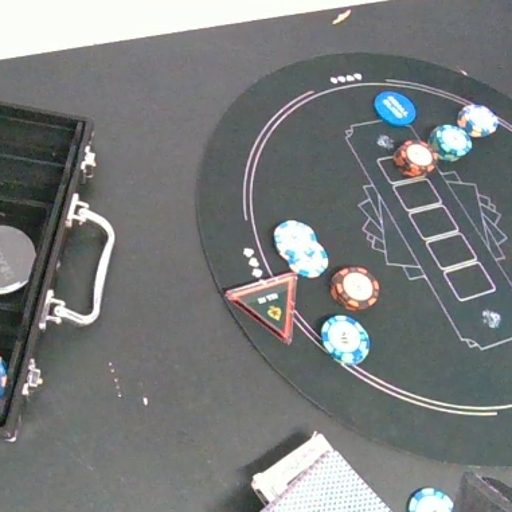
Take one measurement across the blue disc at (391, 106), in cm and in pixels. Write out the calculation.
Real size ≈ 5.0 cm
Endpoints: (375, 99), (415, 118)
Size in the image = √((415 - 375)² + (118 - 99)²) = 44 px
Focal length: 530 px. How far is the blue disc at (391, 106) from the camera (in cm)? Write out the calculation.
Distance from the camera = focal length × real size / size in the image = 530 × 5.0 / 44 = 60.2 cm
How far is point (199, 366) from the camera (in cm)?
43.7
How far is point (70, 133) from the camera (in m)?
0.48
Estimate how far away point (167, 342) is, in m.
0.44
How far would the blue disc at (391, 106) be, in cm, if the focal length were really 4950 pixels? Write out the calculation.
Distance from the camera = focal length × real size / size in the image = 4950 × 5.0 / 44 = 562.5 cm
